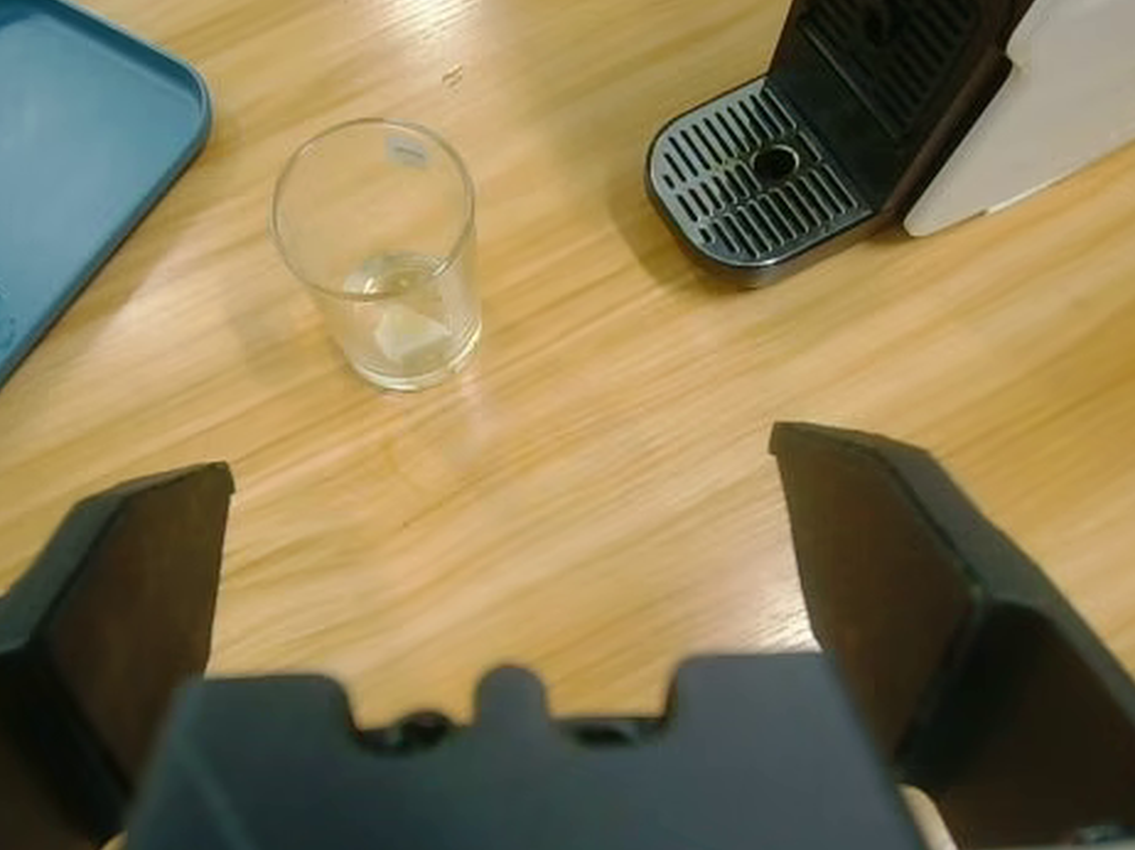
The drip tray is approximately 0.074 meters in width.
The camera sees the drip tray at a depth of 0.314 meters.
